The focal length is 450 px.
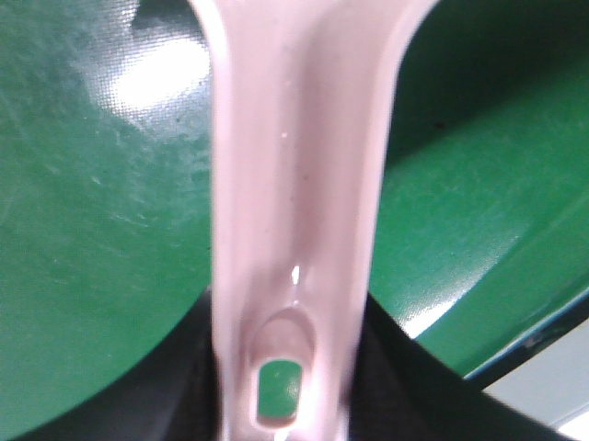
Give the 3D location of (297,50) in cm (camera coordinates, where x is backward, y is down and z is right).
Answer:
(-9.7, -3.2, 0.3)

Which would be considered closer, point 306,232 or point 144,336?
point 306,232

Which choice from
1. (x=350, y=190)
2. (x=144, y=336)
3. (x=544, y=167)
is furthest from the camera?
(x=144, y=336)

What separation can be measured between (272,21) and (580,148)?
0.128m

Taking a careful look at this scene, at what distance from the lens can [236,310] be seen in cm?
9.8

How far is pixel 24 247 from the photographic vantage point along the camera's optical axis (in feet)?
0.635

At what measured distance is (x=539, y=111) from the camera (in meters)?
0.154

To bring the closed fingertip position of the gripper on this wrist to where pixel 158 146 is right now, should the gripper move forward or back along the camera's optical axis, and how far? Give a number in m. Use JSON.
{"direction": "forward", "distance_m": 0.042}

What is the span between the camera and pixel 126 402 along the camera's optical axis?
6.7 cm

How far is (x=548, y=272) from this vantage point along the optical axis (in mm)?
196

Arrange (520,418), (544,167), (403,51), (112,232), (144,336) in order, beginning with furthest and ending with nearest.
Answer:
(144,336) > (112,232) > (544,167) > (403,51) > (520,418)

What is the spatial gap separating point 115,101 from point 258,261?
8.5cm

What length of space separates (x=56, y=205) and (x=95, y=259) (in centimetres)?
3.0

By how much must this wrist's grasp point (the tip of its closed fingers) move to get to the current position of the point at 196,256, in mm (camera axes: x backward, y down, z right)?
(-74, -6, -37)

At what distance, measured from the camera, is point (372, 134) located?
0.106 m

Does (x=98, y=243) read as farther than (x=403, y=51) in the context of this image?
Yes

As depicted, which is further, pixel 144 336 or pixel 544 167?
pixel 144 336

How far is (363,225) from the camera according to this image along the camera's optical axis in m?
0.108

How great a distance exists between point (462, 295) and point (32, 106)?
18.9cm

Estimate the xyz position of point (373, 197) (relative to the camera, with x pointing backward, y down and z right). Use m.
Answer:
(-0.130, -0.001, 0.026)

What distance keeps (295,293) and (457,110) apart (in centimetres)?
9.1

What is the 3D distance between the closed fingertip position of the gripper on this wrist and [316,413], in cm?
2.7

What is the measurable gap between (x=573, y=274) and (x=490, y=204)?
0.057 metres

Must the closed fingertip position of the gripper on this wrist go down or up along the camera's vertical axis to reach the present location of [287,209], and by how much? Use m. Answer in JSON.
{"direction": "up", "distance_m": 0.028}

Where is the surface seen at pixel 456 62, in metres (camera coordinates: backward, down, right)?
(-0.147, -0.044, 0.056)

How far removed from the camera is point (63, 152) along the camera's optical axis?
0.166 m

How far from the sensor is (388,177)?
0.169 m
